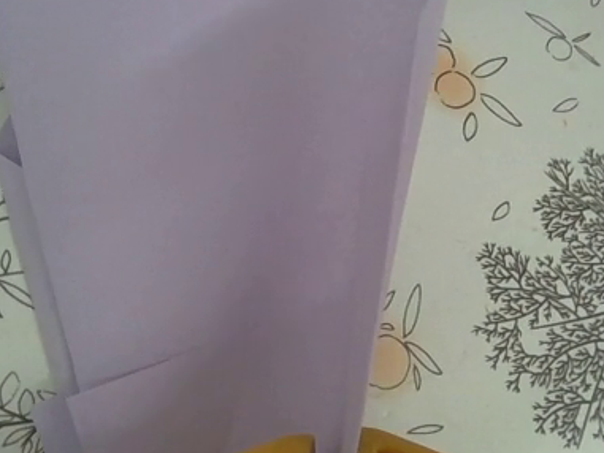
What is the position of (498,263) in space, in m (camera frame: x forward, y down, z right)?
(0.126, 0.008, 0.040)

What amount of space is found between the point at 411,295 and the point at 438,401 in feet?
0.07

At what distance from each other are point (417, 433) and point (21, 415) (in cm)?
6.7

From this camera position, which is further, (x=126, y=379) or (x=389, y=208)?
(x=389, y=208)

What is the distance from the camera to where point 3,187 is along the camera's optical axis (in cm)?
10.9

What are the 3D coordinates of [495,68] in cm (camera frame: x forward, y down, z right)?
(14.0, -3.6, 4.4)

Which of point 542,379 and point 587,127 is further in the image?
point 587,127

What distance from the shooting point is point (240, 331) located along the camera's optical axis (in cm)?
10.8

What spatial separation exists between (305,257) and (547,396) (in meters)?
0.06

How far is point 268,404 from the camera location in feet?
0.35

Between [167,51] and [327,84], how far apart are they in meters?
0.03

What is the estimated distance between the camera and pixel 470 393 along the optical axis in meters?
0.12

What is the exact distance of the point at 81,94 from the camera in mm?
110

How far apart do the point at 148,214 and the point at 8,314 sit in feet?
0.09

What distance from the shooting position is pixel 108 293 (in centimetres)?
10.5

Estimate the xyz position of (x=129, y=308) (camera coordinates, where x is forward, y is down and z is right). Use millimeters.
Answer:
(105, 14, -29)

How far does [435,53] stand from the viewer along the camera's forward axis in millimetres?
137

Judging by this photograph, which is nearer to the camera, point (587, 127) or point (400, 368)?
point (400, 368)

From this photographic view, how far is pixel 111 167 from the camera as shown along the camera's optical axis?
10.8 cm

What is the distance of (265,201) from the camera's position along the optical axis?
0.374 feet
